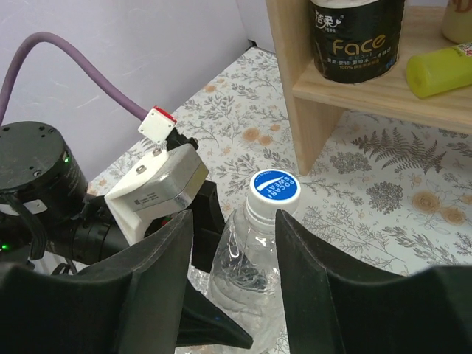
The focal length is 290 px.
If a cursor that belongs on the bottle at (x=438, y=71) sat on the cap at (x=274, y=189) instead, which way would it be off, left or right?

left

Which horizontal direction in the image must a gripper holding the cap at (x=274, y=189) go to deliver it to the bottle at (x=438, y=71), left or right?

right

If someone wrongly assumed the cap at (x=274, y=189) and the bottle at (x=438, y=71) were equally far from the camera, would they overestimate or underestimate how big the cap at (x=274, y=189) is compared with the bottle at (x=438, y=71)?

overestimate

